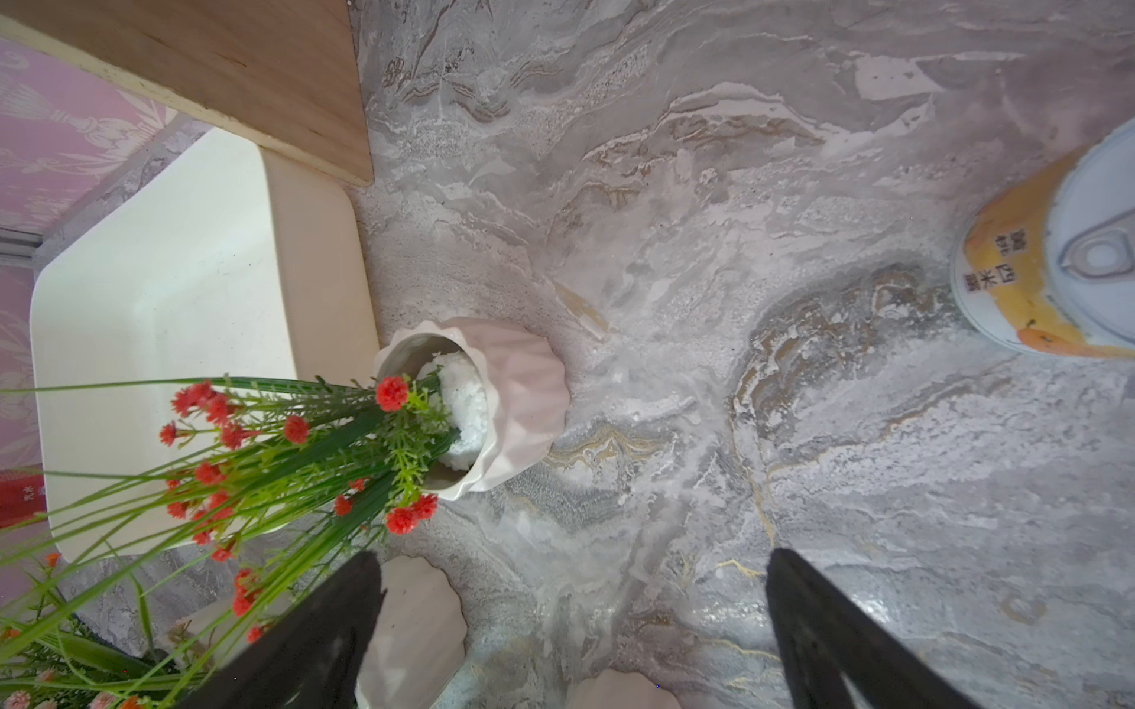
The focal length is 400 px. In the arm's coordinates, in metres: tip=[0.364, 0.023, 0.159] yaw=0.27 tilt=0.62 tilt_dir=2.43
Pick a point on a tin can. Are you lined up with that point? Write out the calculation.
Tin can: pixel (1038, 282)
Where the gripper would land if lowered vertically: (664, 453)
Offset right in the image: about 0.135 m
Offset up in the image: about 0.075 m
Image right, in the arm's axes = (cos(yaw), sin(yaw)) = (cos(0.27), sin(0.27)) = (0.964, 0.267)
Image up, in the arm's axes = (-sin(yaw), cos(yaw)) = (-0.267, 0.964)
Move = offset right * image right + offset up * image up = 0.135 * (0.964, 0.267) + 0.075 * (-0.267, 0.964) = (0.110, 0.108) m
New position = tip + move = (0.364, 0.023) + (0.110, 0.108) = (0.474, 0.131) m
Length of the move = sqrt(0.110^2 + 0.108^2) = 0.154 m
Lined up (within 0.02 m)? 0.154 >= 0.02, so no
